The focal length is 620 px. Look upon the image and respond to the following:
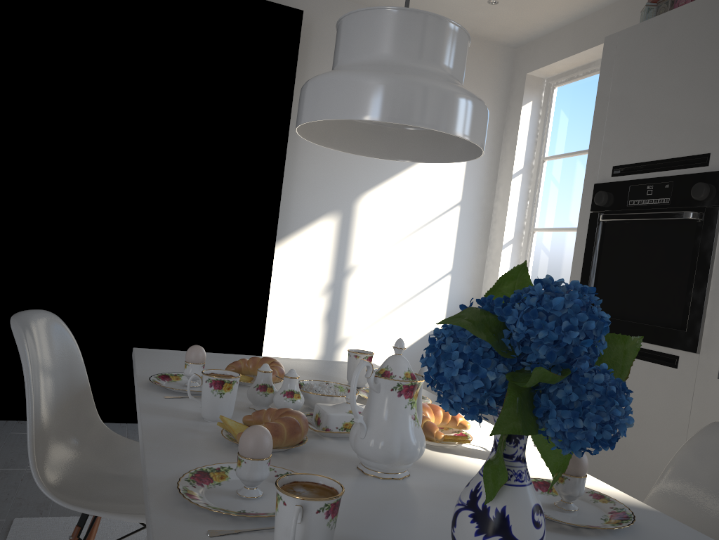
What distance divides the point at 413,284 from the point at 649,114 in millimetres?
1975

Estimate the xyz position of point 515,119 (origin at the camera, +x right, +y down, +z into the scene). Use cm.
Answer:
(103, -116, 411)

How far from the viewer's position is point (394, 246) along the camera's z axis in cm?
402

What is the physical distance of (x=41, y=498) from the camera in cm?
231

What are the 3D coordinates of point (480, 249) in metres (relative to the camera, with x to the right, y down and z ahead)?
(0.83, -0.31, 4.25)

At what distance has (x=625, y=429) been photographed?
641mm

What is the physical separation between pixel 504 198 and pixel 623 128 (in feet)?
5.40

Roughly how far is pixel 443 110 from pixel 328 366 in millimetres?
1138

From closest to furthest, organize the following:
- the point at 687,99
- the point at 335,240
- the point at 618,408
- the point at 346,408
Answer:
the point at 618,408, the point at 346,408, the point at 687,99, the point at 335,240

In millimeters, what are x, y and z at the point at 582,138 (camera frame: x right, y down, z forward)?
(1349, -940, 3766)

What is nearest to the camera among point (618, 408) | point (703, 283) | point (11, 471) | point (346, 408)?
point (618, 408)

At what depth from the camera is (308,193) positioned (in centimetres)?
379

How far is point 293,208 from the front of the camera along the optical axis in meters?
3.76

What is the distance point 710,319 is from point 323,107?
5.25 feet

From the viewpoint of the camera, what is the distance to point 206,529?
30.0 inches

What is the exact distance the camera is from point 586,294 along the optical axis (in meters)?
0.68

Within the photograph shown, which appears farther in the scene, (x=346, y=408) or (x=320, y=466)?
(x=346, y=408)

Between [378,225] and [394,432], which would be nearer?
[394,432]

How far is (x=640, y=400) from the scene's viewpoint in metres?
2.28

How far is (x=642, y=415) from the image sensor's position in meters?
2.26

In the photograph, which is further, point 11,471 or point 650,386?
point 11,471

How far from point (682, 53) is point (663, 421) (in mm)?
1329

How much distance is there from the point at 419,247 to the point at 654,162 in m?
1.90
